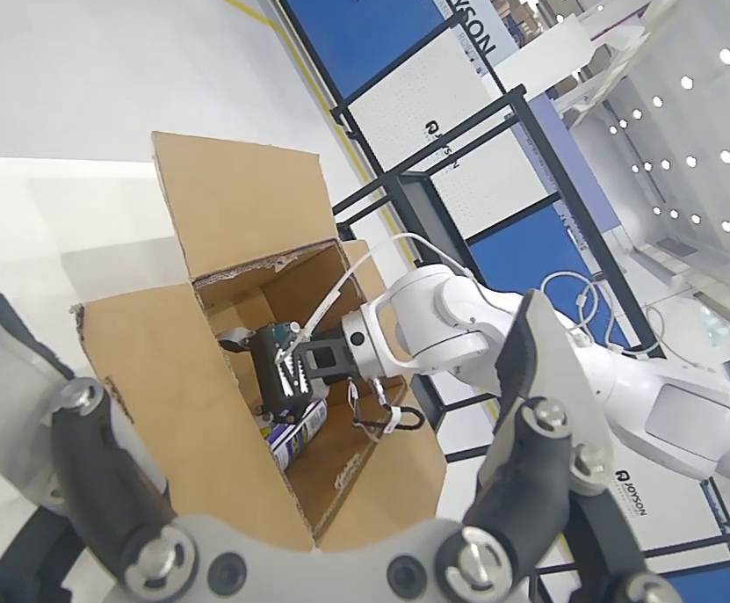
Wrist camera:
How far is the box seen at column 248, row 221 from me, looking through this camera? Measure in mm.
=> approx. 400 millimetres
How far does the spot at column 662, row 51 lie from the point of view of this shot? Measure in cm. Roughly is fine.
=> approx. 485 centimetres
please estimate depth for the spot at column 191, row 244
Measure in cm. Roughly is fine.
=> approx. 33 centimetres
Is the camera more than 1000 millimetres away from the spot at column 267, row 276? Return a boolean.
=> false
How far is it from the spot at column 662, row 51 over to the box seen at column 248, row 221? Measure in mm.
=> approx. 6347 millimetres
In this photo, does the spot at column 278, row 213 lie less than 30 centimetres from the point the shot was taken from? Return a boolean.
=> false
